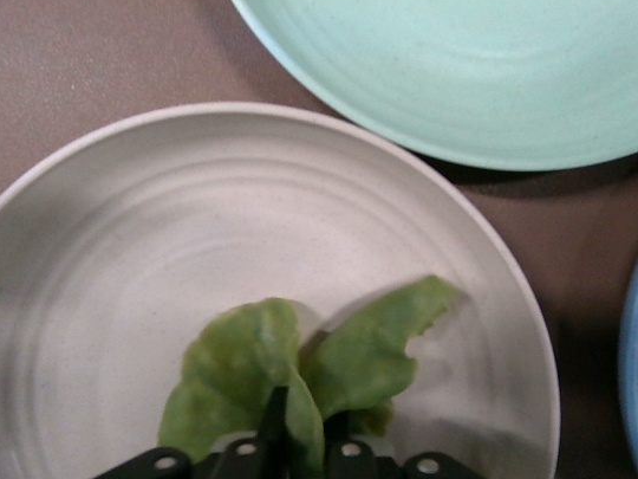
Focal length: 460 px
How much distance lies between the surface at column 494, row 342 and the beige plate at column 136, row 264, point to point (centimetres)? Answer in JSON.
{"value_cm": 12.1}
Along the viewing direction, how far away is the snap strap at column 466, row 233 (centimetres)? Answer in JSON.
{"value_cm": null}
